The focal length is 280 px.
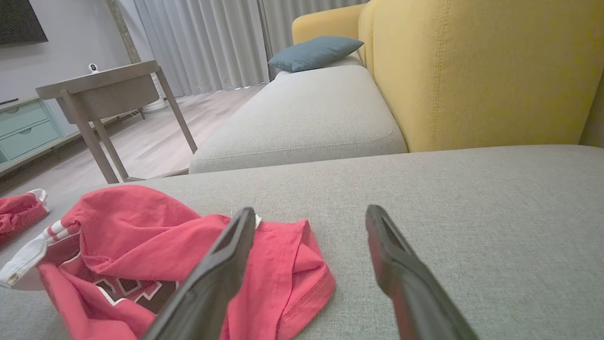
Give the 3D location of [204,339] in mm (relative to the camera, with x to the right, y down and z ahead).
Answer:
(-24, 41, 64)

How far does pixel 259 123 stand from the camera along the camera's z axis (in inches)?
30.99

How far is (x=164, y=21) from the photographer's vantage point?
12.092 ft

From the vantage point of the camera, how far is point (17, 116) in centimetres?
188.3

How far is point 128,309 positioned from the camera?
19.3 cm

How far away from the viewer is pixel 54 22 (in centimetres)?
255.3

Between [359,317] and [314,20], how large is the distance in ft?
9.69

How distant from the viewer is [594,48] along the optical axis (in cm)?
43.8

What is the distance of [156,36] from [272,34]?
61.70 inches

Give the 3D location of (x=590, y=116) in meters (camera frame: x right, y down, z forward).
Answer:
(0.550, -0.103, 0.498)

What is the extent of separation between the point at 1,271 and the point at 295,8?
3.84 meters

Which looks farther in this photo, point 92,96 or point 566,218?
point 92,96

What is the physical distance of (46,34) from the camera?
2460mm

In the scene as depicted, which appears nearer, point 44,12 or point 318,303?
point 318,303

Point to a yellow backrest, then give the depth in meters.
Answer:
[484, 53], 0.468 meters

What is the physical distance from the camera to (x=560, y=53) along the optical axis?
446 mm

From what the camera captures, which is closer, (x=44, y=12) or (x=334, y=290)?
(x=334, y=290)

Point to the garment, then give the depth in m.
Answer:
[172, 261], 0.225 m

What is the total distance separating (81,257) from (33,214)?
337 millimetres
